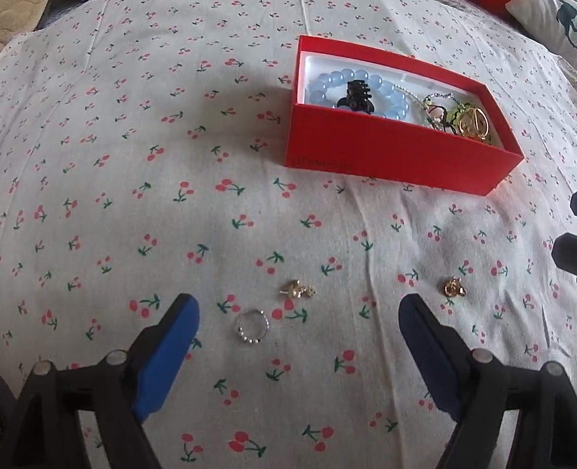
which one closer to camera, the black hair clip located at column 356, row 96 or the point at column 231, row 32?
The black hair clip located at column 356, row 96, it seems.
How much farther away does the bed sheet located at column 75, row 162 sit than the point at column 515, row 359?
Close to 4.6 centimetres.
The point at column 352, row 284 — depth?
Roughly 15.9 centimetres.
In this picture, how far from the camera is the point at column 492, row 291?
Roughly 16.2 centimetres from the viewpoint.
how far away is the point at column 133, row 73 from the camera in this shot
Approximately 23.2 centimetres.
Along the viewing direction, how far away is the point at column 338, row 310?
Estimated at 15.2 centimetres.
